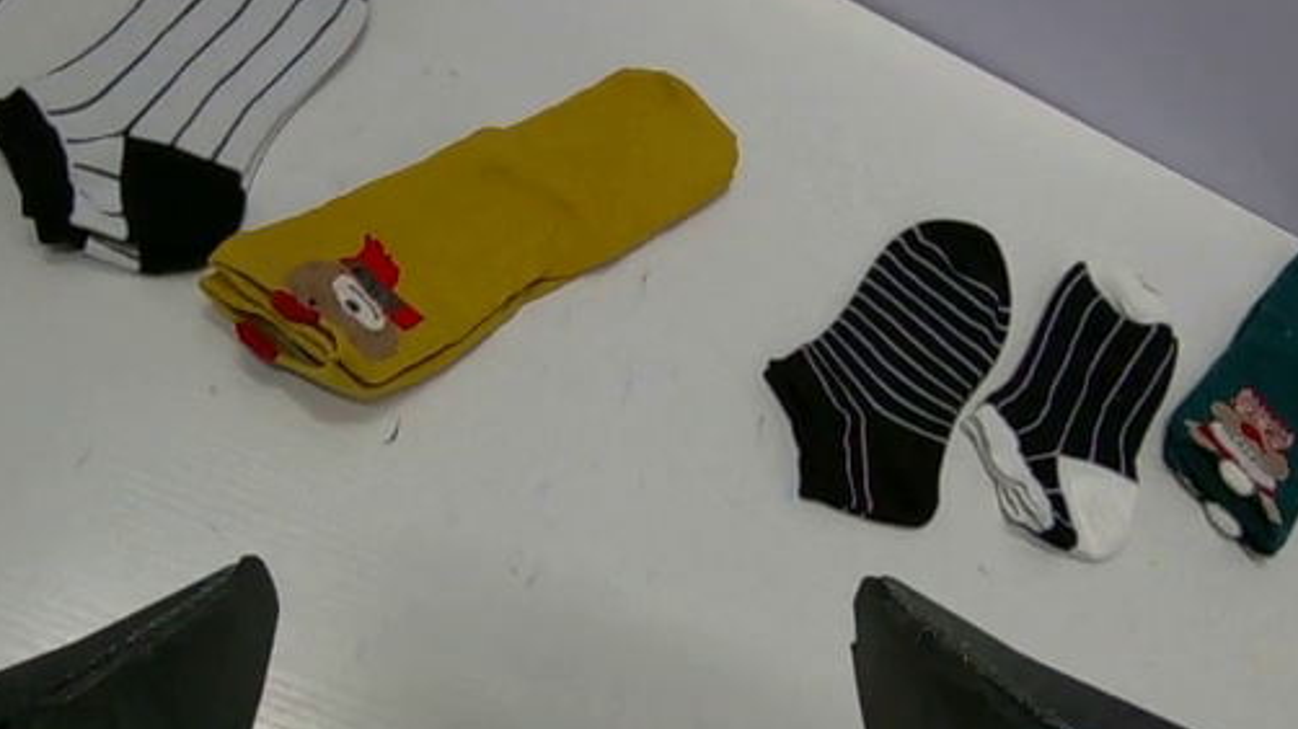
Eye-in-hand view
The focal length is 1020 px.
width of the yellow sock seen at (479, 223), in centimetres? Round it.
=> ~8 centimetres
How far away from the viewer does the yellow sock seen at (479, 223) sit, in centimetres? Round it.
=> ~44 centimetres
